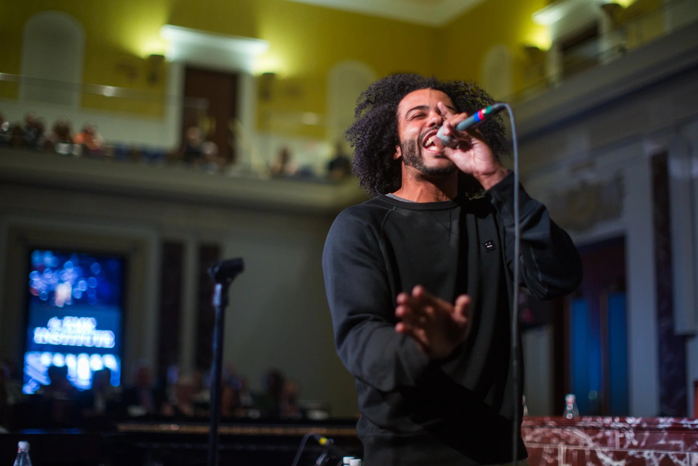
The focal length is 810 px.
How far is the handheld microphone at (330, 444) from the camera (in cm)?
345.1
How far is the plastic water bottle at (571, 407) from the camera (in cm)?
458.6
